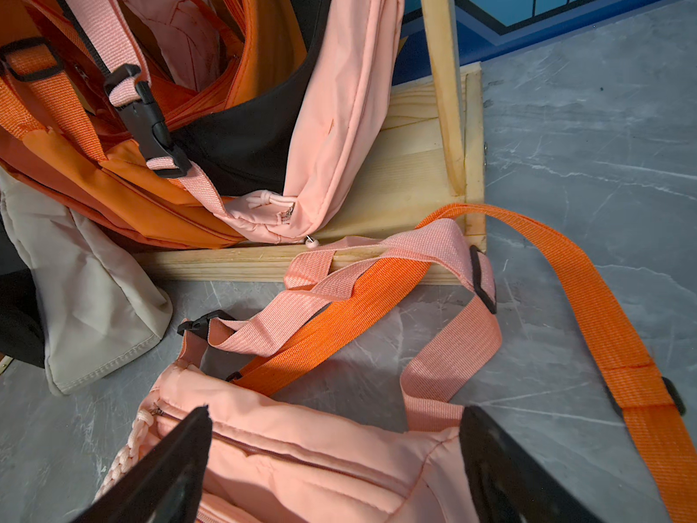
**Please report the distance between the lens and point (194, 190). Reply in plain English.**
The camera is separated from point (194, 190) by 23.7 cm.

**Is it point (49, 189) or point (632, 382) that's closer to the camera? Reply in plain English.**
Of point (49, 189) and point (632, 382), nearest the camera position is point (632, 382).

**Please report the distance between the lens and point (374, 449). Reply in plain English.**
In this image, the depth of point (374, 449) is roughly 18.2 cm.

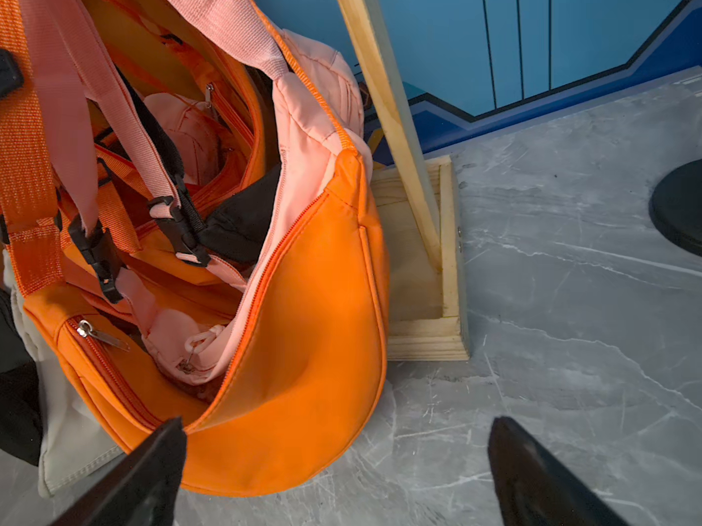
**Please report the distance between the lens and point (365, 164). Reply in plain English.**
The camera is separated from point (365, 164) by 23.4 cm.

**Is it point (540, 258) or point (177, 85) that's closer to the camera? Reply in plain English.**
Of point (540, 258) and point (177, 85), nearest the camera position is point (540, 258).

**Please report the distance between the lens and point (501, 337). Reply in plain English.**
In this image, the depth of point (501, 337) is roughly 33.1 cm.

